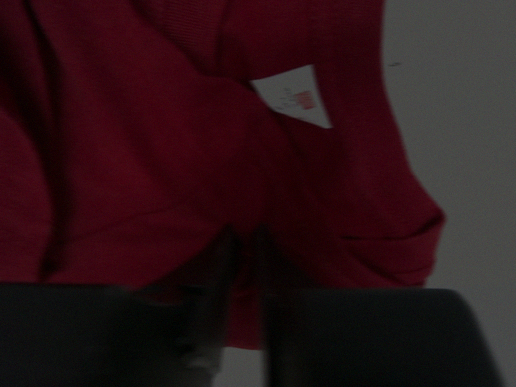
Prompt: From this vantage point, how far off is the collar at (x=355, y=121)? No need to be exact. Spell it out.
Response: twelve centimetres

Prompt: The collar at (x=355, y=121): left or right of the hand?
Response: right

